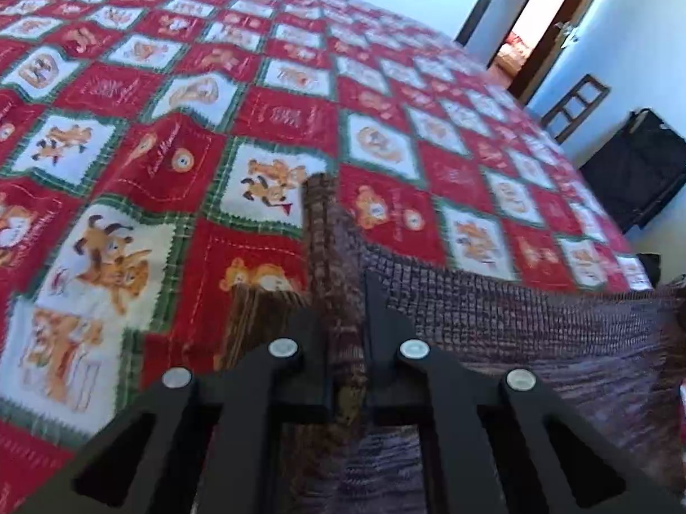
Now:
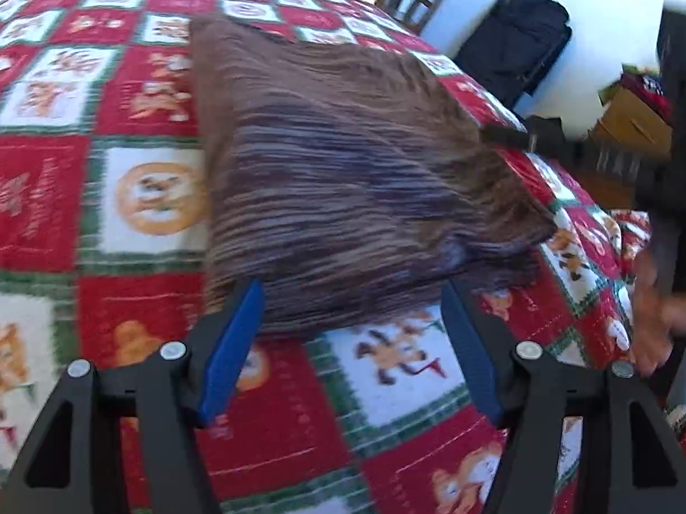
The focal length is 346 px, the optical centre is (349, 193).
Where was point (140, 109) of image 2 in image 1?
hidden
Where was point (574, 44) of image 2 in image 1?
out of view
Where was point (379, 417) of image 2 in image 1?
out of view
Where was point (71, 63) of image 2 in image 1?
hidden
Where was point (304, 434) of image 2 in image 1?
out of view
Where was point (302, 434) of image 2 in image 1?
out of view
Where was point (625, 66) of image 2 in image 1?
out of view
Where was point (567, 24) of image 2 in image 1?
out of view
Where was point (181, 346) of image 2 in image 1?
on the gripper
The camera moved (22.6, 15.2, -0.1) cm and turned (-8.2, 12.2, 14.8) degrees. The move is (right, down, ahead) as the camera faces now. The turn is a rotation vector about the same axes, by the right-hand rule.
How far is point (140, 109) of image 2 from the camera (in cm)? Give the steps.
In image 1: hidden, so can't triangulate
Depth ≈ 19.8 cm
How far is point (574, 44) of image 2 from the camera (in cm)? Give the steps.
In image 1: out of view, so can't triangulate
Depth ≈ 140.8 cm
